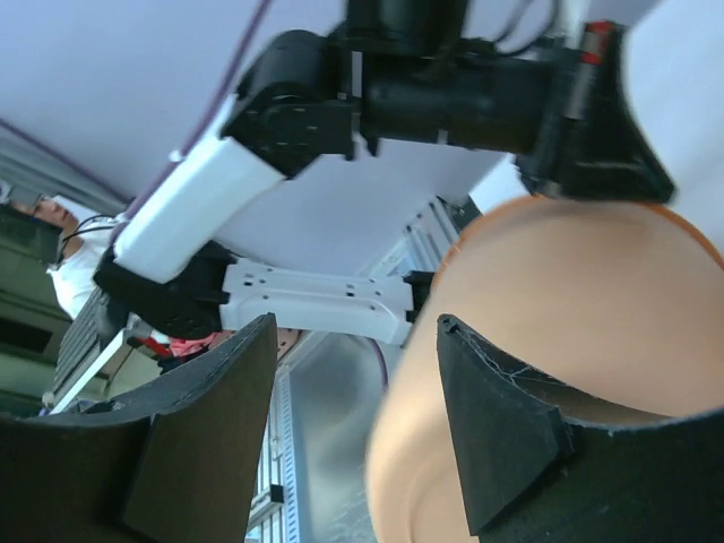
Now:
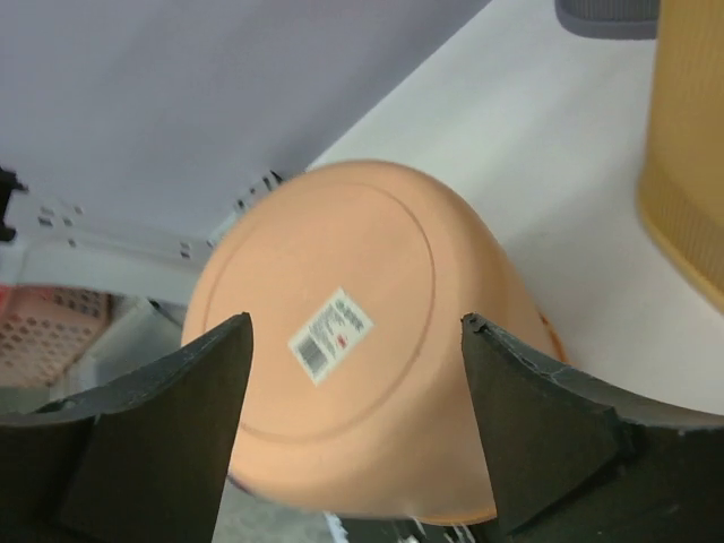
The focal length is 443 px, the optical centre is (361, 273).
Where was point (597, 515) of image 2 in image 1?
on the gripper
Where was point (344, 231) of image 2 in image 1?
[496, 270]
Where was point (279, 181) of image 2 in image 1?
[444, 205]
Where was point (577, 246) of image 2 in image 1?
out of view
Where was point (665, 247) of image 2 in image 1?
out of view
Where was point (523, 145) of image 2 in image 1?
[720, 150]
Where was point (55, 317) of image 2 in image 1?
hidden
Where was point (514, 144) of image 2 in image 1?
[707, 150]
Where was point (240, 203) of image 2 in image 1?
[408, 228]
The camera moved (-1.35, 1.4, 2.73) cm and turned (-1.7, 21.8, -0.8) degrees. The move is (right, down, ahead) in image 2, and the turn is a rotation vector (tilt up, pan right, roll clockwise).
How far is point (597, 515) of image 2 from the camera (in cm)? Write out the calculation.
Same point in image 1: it moves with the camera, so can't triangulate
Estimated depth ≈ 7.0 cm
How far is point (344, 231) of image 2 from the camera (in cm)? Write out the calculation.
Same point in image 1: (496, 270)
Lens distortion: small
Corrected for the turn = (496, 270) rotated by (1.7, -21.8, 0.8) degrees = (324, 258)
Shift in y = 258 - 231 = 27 px
Pixels from centre = 258 - 273 = -15 px
Depth = (focal length × move down - pixels from centre × move ahead) / shift = (443 × 1.4 - (-15) × 2.73) / 27 = (620.2 - (-40.95)) / 27 = 661.15 / 27 = 24.5 cm
